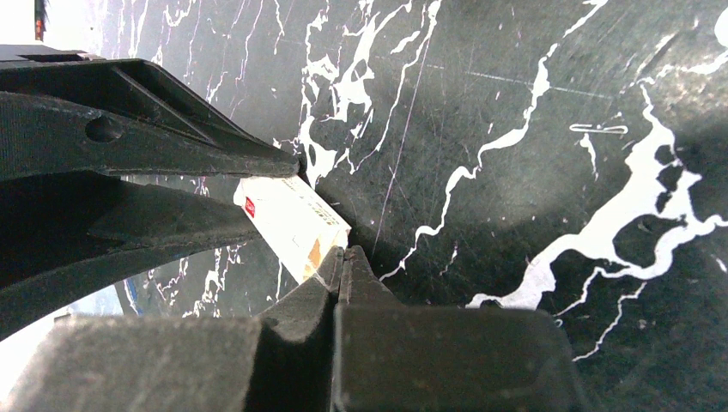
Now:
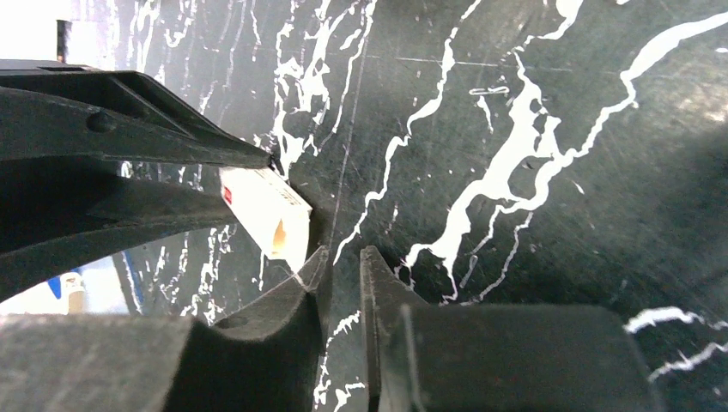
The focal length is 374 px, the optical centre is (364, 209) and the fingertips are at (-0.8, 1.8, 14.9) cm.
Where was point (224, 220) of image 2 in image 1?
[246, 236]
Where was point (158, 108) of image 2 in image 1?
[170, 106]
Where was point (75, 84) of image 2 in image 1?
[70, 78]
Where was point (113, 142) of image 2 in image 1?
[119, 153]
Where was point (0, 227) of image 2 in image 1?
out of view
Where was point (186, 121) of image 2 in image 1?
[203, 120]
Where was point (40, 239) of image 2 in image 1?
[32, 271]
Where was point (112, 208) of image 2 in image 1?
[116, 225]
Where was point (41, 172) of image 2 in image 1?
[30, 187]
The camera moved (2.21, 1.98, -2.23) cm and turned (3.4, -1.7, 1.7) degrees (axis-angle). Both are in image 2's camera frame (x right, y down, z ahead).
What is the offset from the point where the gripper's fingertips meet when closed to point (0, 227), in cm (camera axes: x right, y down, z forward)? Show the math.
Match in image 1: out of view, so can't triangulate
Estimated depth ≈ 13.7 cm
Right of the camera ≈ -13.5 cm
Down from the camera ≈ 0.7 cm
Offset = (right, down, depth) − fingertips = (-13.5, 0.7, 13.7) − (-0.8, 1.8, 14.9) = (-12.7, -1.1, -1.2) cm
Between the fingers? no
